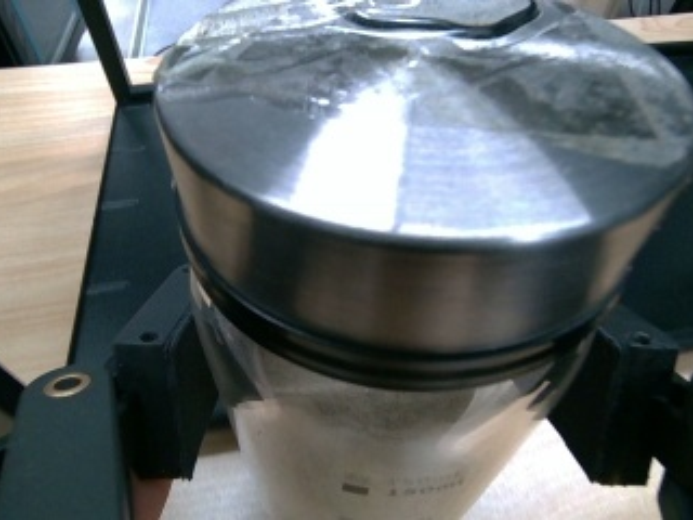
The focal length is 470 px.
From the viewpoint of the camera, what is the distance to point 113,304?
0.565ft

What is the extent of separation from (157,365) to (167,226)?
0.142m

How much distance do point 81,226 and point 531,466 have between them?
0.208 meters

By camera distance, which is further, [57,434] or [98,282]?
[98,282]

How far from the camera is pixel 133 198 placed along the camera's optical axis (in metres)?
0.208

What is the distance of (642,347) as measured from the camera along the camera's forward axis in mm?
71

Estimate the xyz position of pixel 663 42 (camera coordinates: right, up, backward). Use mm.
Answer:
(211, 145, -319)

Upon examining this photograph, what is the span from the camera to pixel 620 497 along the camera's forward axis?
14.9 centimetres

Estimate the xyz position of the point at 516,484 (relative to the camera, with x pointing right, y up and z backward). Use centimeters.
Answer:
(5.4, -7.1, -15.0)

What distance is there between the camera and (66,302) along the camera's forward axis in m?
0.185

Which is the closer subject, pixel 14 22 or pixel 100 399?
pixel 100 399

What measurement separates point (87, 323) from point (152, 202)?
0.211ft

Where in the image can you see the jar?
(410, 250)

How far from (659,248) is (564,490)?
0.114m

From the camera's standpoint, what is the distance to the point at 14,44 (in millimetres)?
1050

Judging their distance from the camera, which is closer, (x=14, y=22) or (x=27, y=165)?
(x=27, y=165)

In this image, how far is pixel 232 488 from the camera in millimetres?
144

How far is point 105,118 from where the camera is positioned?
26.6 centimetres
